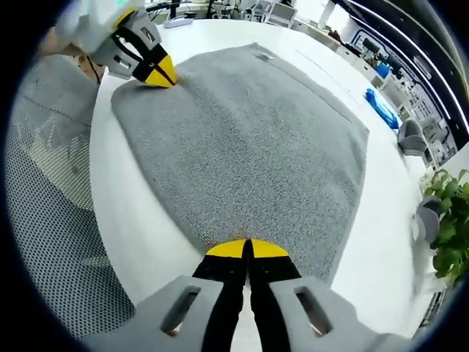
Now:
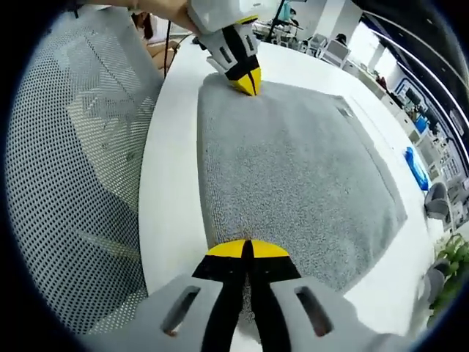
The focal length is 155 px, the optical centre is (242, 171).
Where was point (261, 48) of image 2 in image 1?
[195, 24]
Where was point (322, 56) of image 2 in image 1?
[267, 20]
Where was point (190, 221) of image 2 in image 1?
[132, 207]
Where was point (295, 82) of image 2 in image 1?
[227, 47]
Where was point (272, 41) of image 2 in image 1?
[212, 16]
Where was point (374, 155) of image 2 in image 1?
[324, 98]
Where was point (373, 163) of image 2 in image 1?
[324, 106]
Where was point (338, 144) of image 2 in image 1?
[275, 93]
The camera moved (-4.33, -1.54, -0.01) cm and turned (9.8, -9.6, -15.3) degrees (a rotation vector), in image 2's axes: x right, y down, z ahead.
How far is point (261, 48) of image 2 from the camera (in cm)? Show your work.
Same point in image 1: (195, 24)
Lens distortion: too large to triangulate
Estimated depth ≈ 47.3 cm
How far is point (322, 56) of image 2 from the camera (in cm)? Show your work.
Same point in image 1: (267, 20)
Lens distortion: too large to triangulate
Estimated depth ≈ 197.3 cm
